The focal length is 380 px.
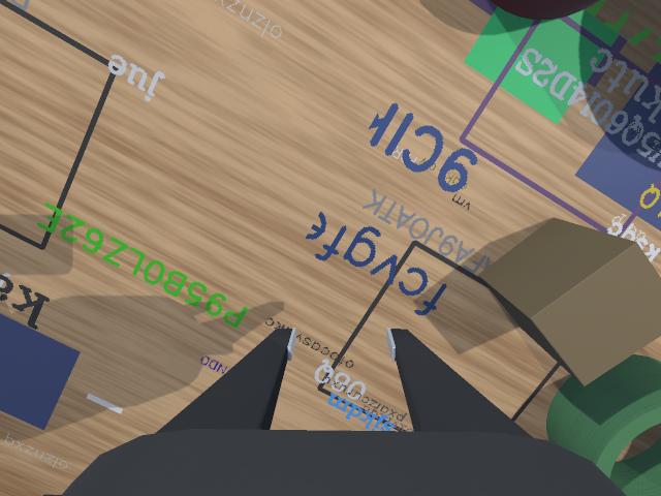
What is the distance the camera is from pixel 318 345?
0.249 meters

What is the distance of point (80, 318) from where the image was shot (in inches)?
9.63

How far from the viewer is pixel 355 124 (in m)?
0.215

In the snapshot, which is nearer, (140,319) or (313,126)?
(313,126)

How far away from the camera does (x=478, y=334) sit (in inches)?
9.72

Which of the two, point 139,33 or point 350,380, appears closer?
point 139,33

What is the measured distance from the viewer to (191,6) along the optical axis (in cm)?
20.0

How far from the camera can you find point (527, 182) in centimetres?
22.3

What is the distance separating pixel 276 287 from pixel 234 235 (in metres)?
0.041

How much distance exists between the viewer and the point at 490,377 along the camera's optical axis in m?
0.255

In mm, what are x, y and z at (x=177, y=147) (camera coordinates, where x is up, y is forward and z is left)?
(58, 218, 88)

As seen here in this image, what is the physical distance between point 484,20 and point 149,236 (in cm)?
22.5

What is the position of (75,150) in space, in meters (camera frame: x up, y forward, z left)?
(0.056, 0.219, 0.146)

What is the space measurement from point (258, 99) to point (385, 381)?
0.194 metres

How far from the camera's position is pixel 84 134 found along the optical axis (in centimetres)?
21.6
